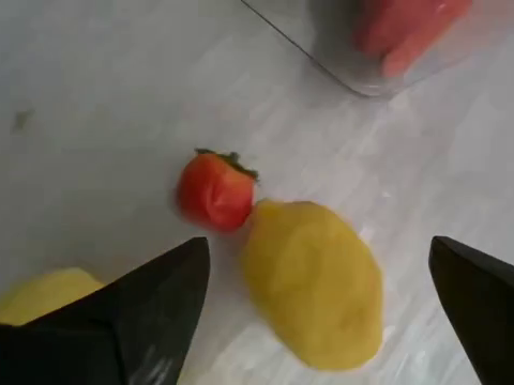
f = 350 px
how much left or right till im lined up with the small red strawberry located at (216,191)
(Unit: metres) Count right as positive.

-0.036

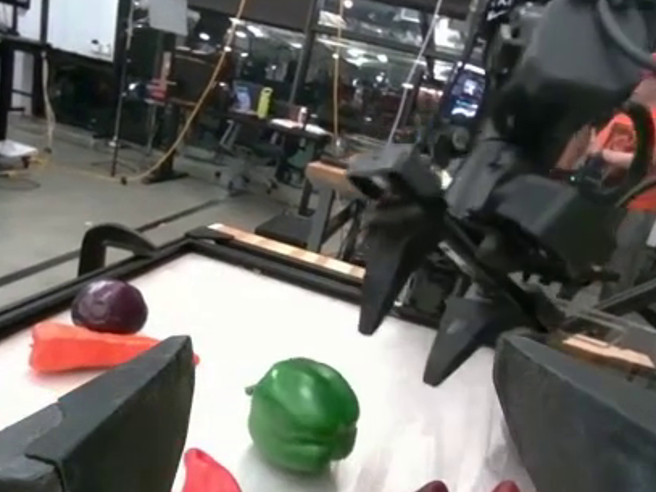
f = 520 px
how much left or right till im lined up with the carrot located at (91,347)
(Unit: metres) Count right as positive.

-0.188

